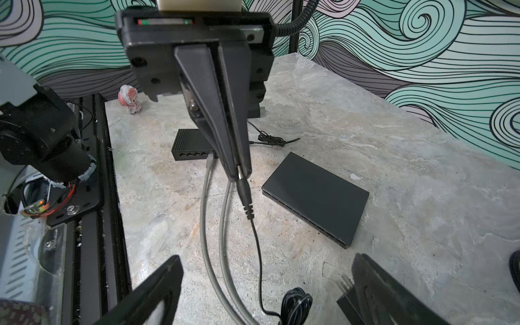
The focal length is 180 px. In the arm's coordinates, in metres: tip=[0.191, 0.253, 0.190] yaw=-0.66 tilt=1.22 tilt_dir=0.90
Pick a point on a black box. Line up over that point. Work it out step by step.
Black box: pixel (325, 200)
Going straight down, the gripper lands at: (260, 311)
Offset right in the image ≈ 0.107 m
Offset up in the image ≈ 0.135 m
Image right, in the arm's axes = (cos(yaw), sin(yaw)) = (cos(-0.66), sin(-0.66)) = (0.790, -0.613)
Image up, in the arm's axes = (-sin(yaw), cos(yaw)) = (0.613, 0.790)
Move = offset right × image right + offset up × image up = 0.107 × (0.790, -0.613) + 0.135 × (0.613, 0.790) = (0.167, 0.041) m
Goal = tip + move = (0.191, 0.253) + (0.167, 0.041) = (0.358, 0.294) m
Length of the move = √(0.167² + 0.041²) = 0.172 m
Lined up before the move (within 0.02 m)? 0.172 ≥ 0.02, so no
